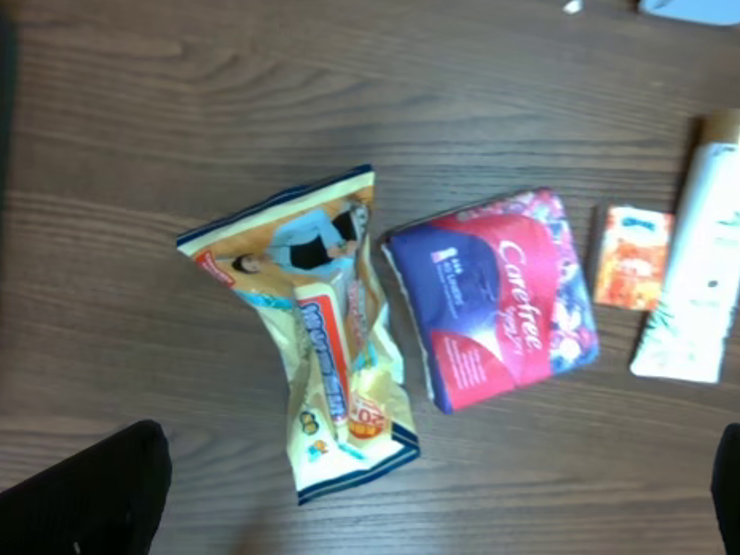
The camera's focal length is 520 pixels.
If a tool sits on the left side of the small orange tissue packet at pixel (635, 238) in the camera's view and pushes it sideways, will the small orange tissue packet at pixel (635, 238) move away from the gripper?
yes

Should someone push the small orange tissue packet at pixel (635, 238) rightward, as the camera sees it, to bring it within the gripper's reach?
no

